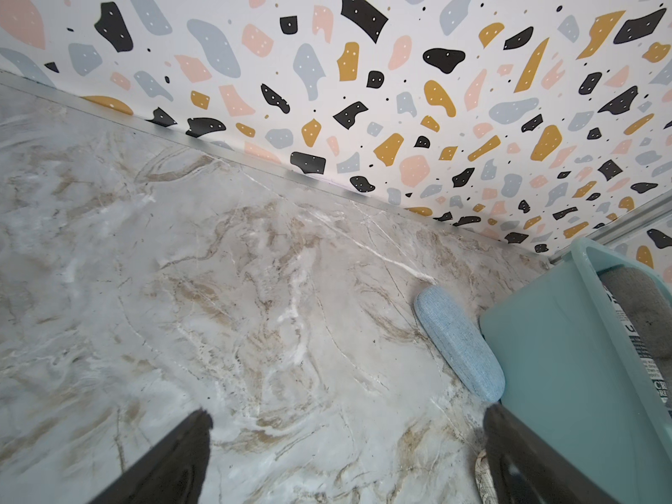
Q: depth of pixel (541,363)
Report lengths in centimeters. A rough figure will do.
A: 34 centimeters
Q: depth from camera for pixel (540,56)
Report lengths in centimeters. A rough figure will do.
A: 34 centimeters
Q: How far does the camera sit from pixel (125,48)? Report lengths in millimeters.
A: 327 millimeters
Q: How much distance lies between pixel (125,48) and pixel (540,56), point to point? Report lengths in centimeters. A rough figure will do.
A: 48 centimeters
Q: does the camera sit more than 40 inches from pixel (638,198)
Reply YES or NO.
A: NO
